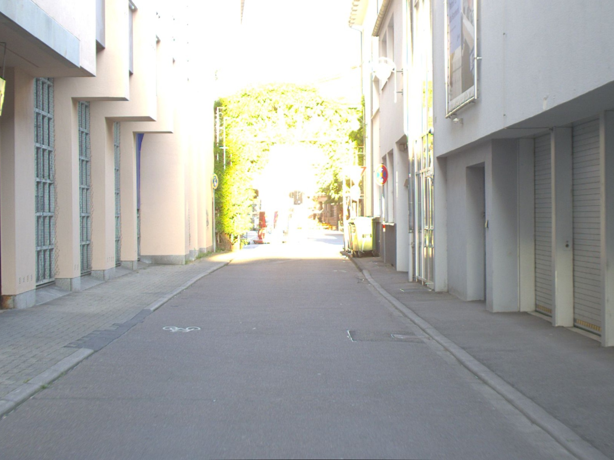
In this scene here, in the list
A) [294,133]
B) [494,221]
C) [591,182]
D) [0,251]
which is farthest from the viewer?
[294,133]

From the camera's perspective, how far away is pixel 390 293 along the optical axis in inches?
1033

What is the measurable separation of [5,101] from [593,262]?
7.66 m

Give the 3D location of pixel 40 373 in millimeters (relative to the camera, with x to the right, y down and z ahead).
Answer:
(-2476, 1324, 12250)

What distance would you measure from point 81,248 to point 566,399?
15322 mm

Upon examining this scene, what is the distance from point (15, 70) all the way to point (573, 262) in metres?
8.63

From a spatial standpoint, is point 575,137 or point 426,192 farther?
point 426,192

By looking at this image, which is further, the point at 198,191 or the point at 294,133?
the point at 294,133

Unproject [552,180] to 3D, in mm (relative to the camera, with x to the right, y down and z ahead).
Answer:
(3652, -738, 19598)

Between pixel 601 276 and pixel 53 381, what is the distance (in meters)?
7.61

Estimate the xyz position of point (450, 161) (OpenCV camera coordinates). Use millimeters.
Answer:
(2769, -1312, 25304)

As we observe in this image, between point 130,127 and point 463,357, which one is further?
point 130,127

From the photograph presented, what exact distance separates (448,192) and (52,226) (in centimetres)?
754

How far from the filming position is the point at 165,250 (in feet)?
127

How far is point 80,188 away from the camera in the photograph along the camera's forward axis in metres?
24.7

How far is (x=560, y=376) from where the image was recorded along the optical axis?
12.2m

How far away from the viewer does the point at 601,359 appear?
13360 millimetres

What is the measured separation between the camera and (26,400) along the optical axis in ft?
34.8

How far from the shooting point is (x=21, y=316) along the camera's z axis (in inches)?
715

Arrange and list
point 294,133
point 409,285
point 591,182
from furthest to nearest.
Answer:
1. point 294,133
2. point 409,285
3. point 591,182

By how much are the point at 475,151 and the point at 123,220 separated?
390 inches

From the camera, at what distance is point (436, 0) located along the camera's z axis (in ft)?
89.6

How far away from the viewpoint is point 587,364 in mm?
13129
